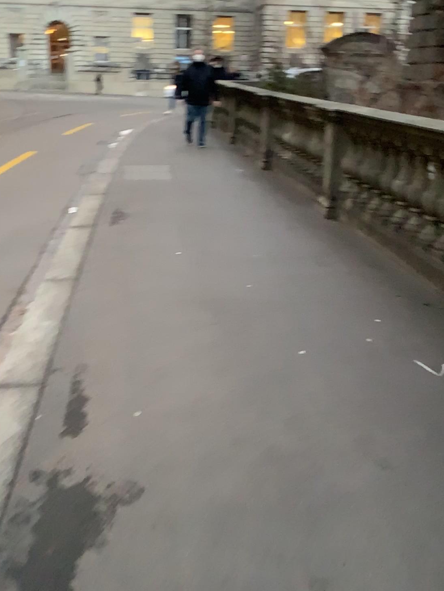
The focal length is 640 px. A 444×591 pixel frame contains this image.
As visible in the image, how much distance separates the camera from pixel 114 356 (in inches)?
131

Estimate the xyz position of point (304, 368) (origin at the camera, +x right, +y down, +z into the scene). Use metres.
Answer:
(0.41, 0.36, 3.20)

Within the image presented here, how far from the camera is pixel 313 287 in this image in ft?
14.0

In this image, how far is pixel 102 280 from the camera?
4374mm

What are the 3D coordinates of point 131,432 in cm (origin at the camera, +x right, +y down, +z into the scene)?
(-37, 56, 266)

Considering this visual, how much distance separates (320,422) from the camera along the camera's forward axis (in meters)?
2.73

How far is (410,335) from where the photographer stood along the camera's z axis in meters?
3.58

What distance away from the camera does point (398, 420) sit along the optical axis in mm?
2747

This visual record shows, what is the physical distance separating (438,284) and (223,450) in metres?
2.27

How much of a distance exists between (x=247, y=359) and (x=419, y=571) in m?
1.49

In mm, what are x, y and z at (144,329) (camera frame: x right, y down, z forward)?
(-442, 192, 3643)

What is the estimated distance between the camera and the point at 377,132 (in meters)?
4.87

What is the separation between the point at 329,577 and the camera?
1.94 m

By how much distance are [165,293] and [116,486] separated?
197cm

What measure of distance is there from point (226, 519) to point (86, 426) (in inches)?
31.8

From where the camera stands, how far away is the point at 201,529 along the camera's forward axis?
2.13 metres

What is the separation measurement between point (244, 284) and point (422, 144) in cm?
156
